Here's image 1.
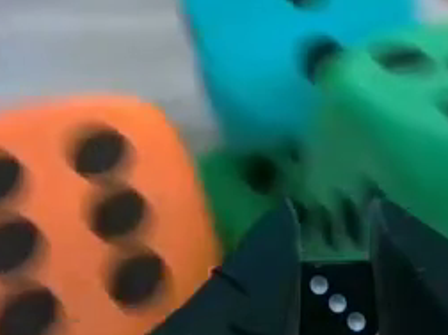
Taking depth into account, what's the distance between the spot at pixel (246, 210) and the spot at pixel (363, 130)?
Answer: About 11.5 centimetres
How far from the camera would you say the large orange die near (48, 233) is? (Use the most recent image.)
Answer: About 15.8 centimetres
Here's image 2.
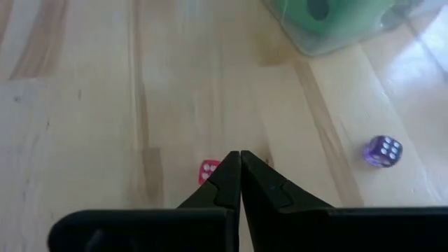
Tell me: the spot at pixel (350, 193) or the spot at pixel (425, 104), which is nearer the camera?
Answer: The spot at pixel (350, 193)
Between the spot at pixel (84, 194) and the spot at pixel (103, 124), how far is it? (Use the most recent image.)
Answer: About 4.3 centimetres
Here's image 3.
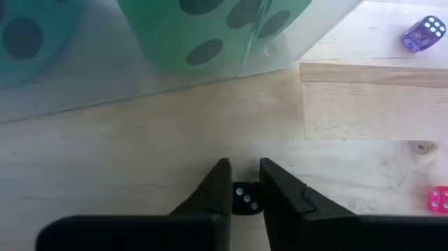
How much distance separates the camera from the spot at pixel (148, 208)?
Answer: About 10.2 centimetres
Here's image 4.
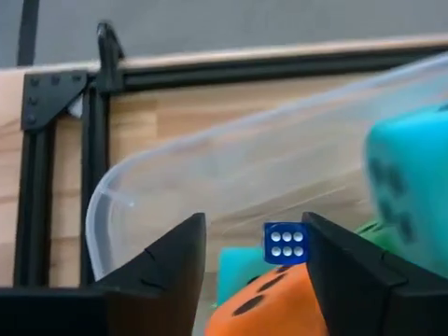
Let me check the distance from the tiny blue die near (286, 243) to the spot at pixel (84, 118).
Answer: About 25.5 centimetres
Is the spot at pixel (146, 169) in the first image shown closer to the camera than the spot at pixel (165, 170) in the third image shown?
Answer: No
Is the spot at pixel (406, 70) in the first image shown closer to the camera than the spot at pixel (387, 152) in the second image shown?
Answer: No
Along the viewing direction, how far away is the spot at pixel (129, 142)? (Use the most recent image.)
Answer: About 30.5 centimetres
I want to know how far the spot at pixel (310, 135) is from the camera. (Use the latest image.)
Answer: About 30.7 centimetres
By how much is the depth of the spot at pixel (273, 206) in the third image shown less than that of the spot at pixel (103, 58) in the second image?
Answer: 8.4 centimetres
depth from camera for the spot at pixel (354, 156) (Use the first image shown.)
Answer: About 15.5 centimetres
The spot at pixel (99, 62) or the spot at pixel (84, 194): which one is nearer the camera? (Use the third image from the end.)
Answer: The spot at pixel (84, 194)
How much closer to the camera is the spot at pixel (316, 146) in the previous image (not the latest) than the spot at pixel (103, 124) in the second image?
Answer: 2.7 centimetres
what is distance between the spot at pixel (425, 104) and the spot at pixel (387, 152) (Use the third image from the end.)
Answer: About 6.0 centimetres
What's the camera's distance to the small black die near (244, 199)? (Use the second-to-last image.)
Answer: About 9.8 centimetres
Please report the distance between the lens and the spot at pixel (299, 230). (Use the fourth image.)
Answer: About 10.2 centimetres
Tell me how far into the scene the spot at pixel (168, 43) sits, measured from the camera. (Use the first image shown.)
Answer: About 37.2 centimetres
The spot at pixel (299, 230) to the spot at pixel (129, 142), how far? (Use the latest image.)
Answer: About 24.1 centimetres
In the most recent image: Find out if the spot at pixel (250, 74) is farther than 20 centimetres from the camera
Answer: Yes
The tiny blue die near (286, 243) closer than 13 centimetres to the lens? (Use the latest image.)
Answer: Yes
